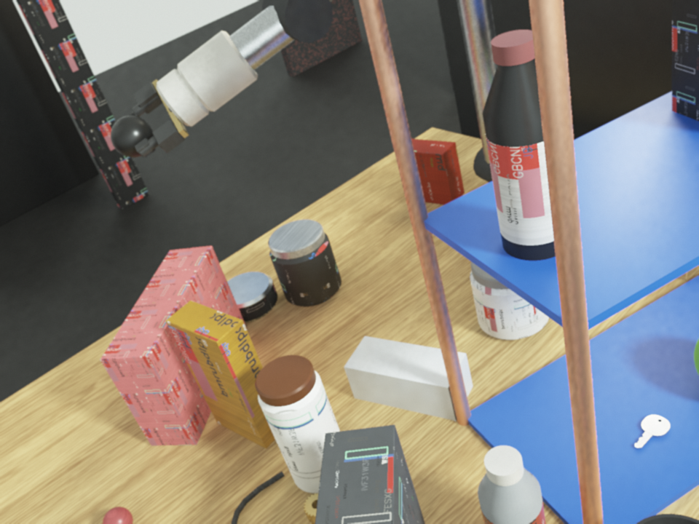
[INFO] the jar at <304, 263> depth value (inches): 39
[INFO] viewer distance to the box at <157, 354> (inches): 32
[INFO] the spot at pixel <681, 65> depth (from camera) (inches): 26
[INFO] Distance (the box at <157, 354>, the spot at pixel <268, 222>) (inches): 70
[INFO] the ball at <129, 135>–the jar at <304, 263> distance (inches): 13
[INFO] the ball at <129, 135> z distance from camera (inches): 29
[INFO] closer one (the spot at pixel <510, 318>, the spot at pixel <268, 222>): spot at pixel <510, 318>
[INFO] camera-to-spot at pixel <247, 18> distance (inches): 195
